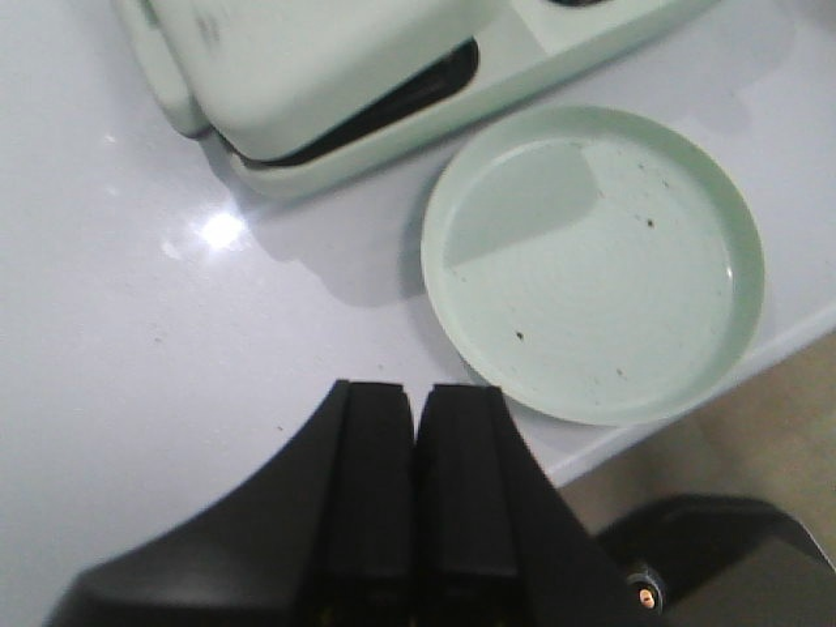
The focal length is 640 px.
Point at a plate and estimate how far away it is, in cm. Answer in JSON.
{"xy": [593, 257], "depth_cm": 36.6}
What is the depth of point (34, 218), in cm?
39.0
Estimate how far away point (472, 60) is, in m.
0.345
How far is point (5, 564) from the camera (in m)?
0.324
